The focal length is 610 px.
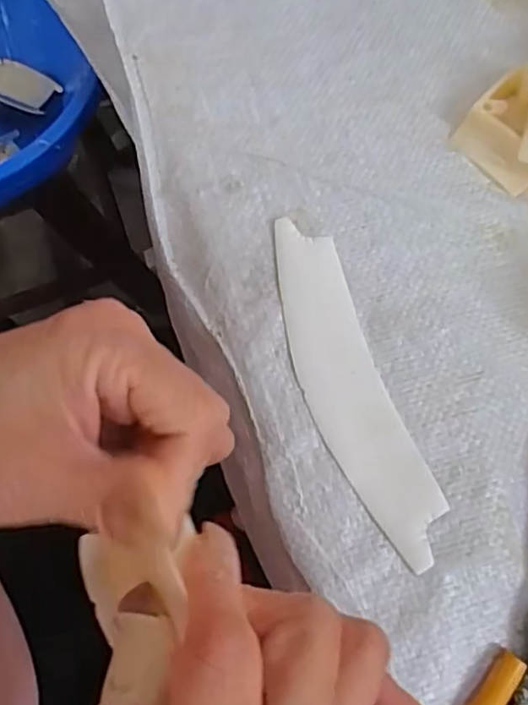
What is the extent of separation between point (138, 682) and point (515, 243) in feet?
0.77

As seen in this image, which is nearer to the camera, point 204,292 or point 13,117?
point 204,292

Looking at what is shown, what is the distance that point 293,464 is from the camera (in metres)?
0.26

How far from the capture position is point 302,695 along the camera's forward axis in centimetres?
17.2

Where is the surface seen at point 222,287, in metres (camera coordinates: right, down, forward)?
(-0.019, -0.031, 0.285)

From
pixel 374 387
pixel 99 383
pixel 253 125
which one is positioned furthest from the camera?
pixel 253 125

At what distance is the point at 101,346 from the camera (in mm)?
170

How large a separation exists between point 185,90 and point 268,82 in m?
0.04

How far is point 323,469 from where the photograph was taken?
26.3 centimetres

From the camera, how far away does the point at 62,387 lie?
0.17 meters

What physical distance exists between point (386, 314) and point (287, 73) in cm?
13.9

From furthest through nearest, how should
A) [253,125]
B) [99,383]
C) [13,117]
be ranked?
[13,117] → [253,125] → [99,383]

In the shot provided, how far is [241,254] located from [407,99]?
0.404 ft

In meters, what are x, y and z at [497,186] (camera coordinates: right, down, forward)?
(0.115, -0.082, 0.289)

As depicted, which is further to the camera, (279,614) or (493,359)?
(493,359)

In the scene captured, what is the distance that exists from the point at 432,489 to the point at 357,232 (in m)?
0.12

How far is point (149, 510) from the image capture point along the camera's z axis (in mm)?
162

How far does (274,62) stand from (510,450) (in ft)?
0.73

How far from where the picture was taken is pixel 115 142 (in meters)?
1.09

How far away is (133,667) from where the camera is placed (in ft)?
0.59

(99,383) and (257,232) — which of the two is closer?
(99,383)

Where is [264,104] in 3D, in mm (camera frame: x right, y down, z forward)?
(1, -127, 302)

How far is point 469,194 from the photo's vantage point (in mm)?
288
